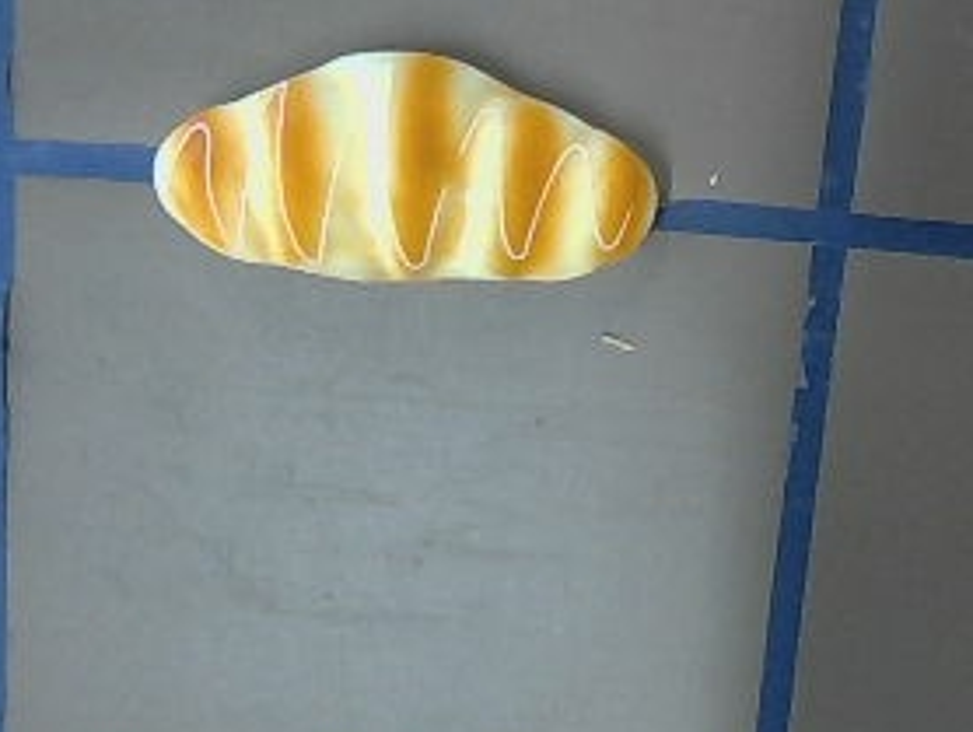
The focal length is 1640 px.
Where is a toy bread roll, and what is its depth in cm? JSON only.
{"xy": [386, 162], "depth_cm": 43.0}
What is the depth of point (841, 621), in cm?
49.0
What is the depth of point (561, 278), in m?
0.448
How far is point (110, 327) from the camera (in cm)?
47.7
